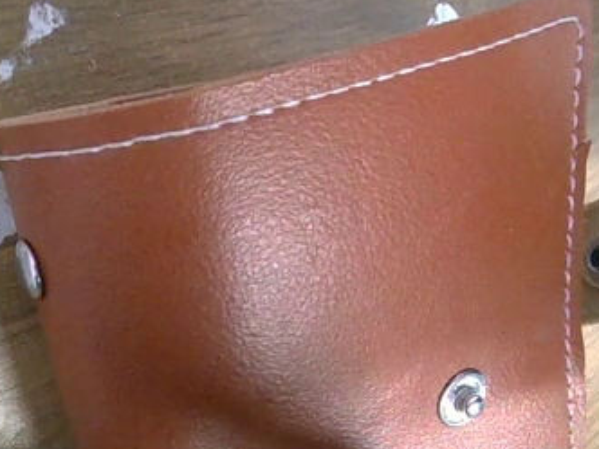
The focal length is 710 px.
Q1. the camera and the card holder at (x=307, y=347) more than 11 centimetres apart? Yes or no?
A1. No

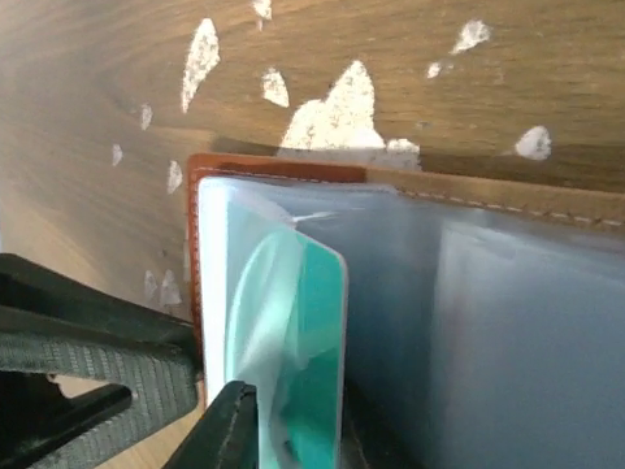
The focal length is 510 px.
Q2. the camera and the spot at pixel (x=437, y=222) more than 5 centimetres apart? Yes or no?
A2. Yes

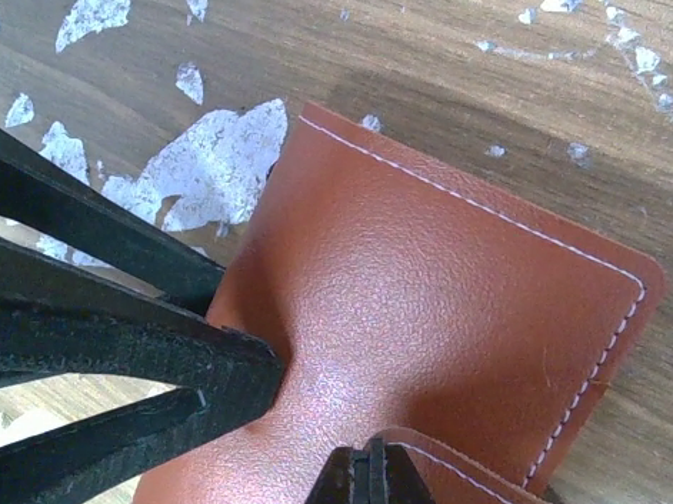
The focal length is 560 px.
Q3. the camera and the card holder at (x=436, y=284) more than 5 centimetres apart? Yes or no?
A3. Yes

